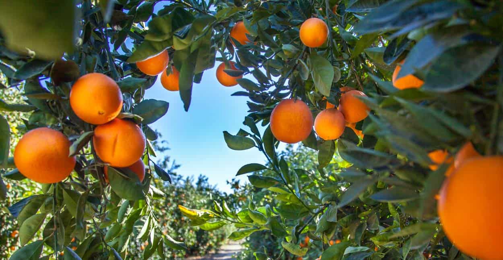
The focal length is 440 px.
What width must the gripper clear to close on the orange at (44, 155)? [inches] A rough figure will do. 3
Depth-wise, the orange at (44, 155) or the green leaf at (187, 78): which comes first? orange
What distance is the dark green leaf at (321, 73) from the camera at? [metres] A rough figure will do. 0.72
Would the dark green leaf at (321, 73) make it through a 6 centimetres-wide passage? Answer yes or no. yes
